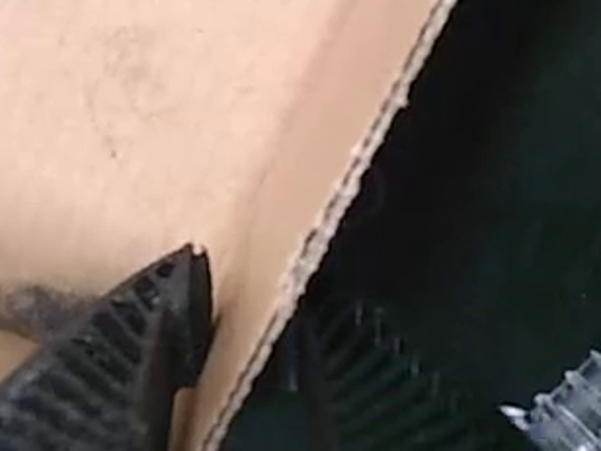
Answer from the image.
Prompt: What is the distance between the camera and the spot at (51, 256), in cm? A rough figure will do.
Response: 14 centimeters

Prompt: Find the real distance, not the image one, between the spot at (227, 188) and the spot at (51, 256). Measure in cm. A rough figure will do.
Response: 3 centimeters

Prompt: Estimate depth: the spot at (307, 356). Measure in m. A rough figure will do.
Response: 0.11 meters

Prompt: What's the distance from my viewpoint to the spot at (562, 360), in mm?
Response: 153 millimeters

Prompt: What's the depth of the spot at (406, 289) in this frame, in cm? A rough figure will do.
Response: 15 centimeters

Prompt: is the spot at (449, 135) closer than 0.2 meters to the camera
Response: Yes

